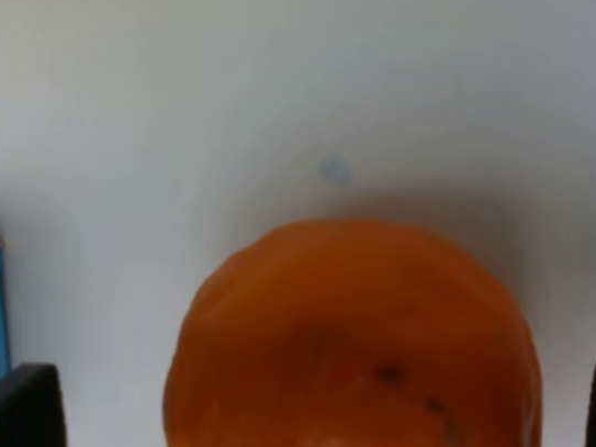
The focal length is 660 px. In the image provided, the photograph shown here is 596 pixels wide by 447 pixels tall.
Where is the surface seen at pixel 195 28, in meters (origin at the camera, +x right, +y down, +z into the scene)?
(-0.023, -0.045, 0.153)

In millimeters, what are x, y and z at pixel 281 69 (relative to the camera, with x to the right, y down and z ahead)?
(-4, -35, 152)

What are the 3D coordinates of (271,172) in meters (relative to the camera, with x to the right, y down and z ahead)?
(-0.006, -0.012, 0.158)

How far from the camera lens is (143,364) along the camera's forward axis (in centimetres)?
17.7

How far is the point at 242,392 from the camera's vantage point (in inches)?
4.17

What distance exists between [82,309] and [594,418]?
125mm

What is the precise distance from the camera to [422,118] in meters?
0.148

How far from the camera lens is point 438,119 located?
0.148 m

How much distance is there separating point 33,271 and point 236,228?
0.188ft

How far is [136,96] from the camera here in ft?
0.524

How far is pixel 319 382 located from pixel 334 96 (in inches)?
2.84

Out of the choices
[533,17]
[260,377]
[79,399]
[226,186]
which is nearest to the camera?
[260,377]

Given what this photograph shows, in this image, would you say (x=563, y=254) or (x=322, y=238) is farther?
(x=563, y=254)

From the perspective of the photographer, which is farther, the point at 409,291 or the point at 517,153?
the point at 517,153

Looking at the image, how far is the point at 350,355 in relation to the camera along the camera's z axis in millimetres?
105

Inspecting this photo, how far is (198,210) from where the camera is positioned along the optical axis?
164 mm

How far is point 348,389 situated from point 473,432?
0.068 ft

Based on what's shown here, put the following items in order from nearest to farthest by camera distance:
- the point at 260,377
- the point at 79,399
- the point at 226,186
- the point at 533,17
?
the point at 260,377 → the point at 533,17 → the point at 226,186 → the point at 79,399

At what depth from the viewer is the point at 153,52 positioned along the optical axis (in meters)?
0.156

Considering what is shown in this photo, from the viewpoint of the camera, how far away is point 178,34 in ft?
0.506

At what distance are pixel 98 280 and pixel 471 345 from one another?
4.07 inches

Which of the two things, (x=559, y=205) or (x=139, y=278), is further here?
(x=139, y=278)

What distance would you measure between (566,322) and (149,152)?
107mm
